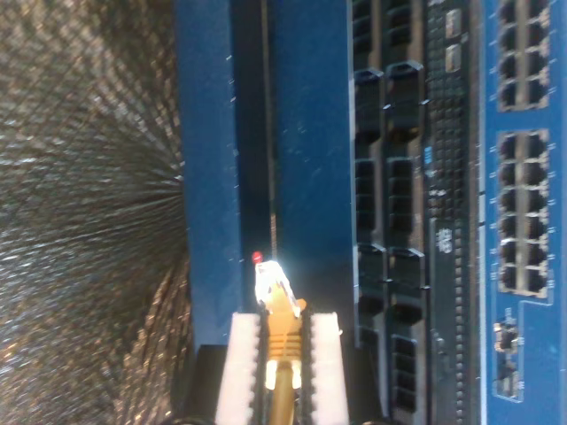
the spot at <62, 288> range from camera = 33.2 centimeters
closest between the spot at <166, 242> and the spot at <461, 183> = the spot at <461, 183>
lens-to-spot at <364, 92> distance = 34.6 centimeters
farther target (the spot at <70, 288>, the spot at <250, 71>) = the spot at <250, 71>
